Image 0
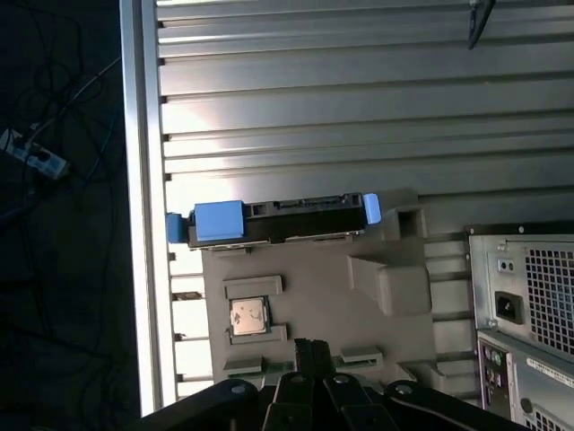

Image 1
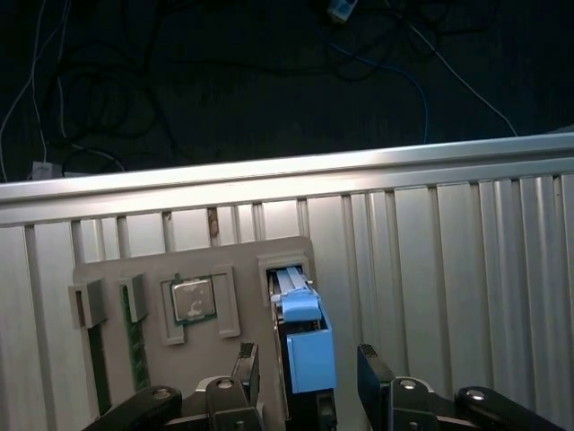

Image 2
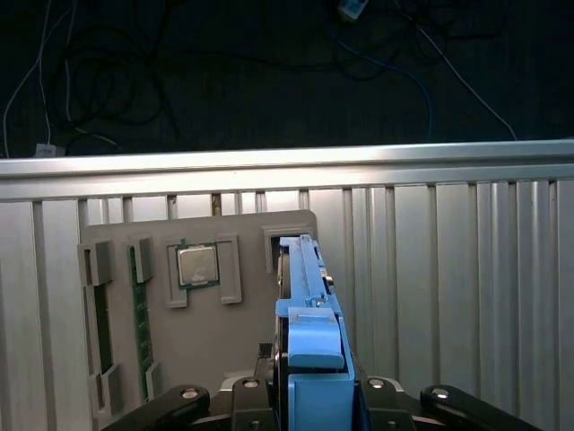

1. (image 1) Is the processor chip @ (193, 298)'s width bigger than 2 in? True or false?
false
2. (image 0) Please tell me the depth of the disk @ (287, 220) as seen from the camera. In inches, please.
Along the camera's viewing axis, the disk @ (287, 220) is 7.9 in out.
